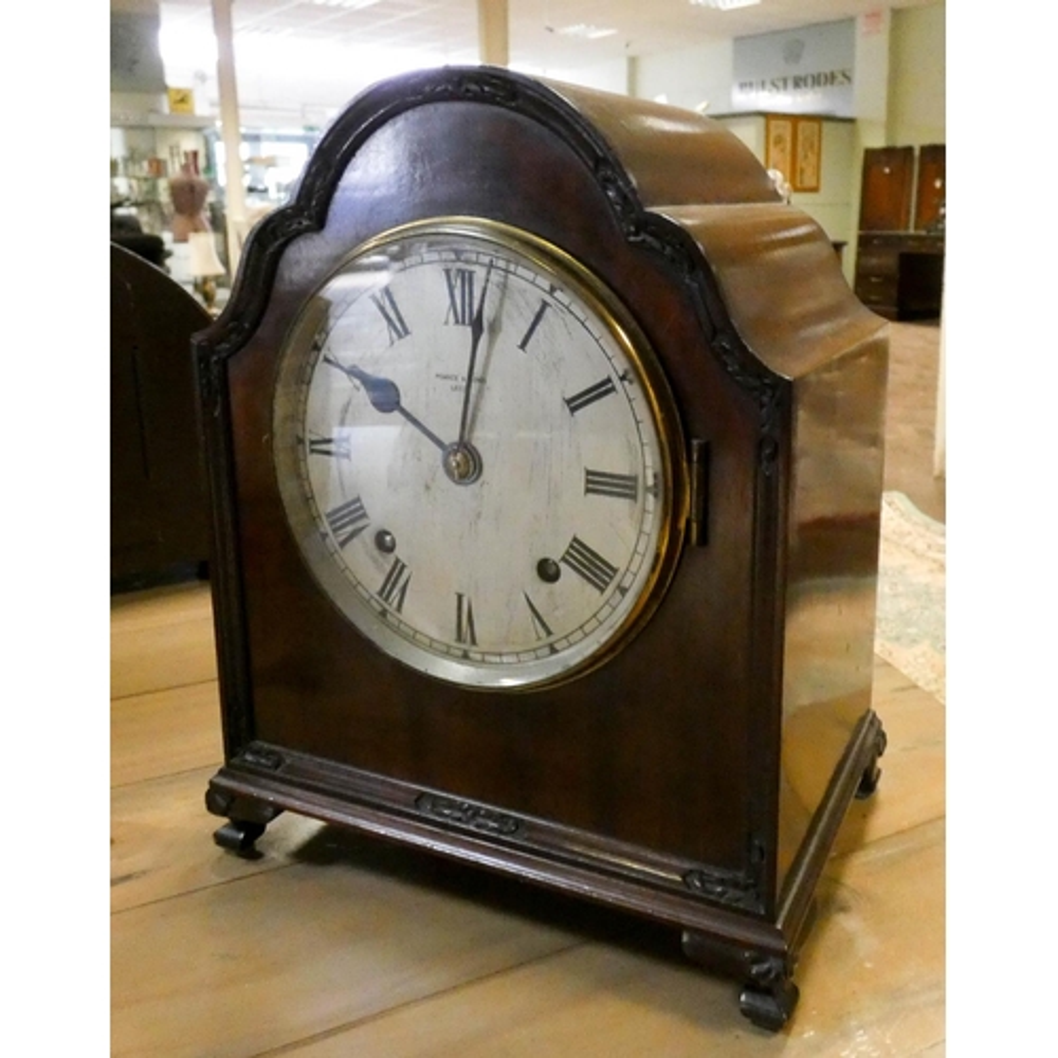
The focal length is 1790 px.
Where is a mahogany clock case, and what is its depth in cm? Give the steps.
Position in the image: (737, 610)
Opposite edges: (517, 77), (754, 1016)
Size in the image = sqrt((754 - 517)^2 + (1016 - 77)^2) = 968 px
True size ≈ 33.7 cm
Depth = focal length * true size / size in the image = 1790 * 33.7 / 968 = 62.3 cm
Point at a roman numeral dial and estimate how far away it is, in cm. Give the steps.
Position in the image: (475, 455)
Opposite edges: (411, 223), (546, 684)
Size in the image = sqrt((546 - 411)^2 + (684 - 223)^2) = 480 px
True size ≈ 16.8 cm
Depth = focal length * true size / size in the image = 1790 * 16.8 / 480 = 62.6 cm
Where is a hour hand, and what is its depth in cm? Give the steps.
Position in the image: (384, 396)
Opposite edges: (324, 354), (445, 445)
Size in the image = sqrt((445 - 324)^2 + (445 - 354)^2) = 151 px
True size ≈ 5.4 cm
Depth = focal length * true size / size in the image = 1790 * 5.4 / 151 = 64.0 cm
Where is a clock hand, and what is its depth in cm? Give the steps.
Position in the image: (472, 356)
Opposite edges: (460, 447), (489, 261)
Size in the image = sqrt((489 - 460)^2 + (447 - 261)^2) = 188 px
True size ≈ 6.5 cm
Depth = focal length * true size / size in the image = 1790 * 6.5 / 188 = 61.9 cm
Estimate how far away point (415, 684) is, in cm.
65.8
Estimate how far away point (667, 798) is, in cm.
61.9
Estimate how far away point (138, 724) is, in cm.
81.7
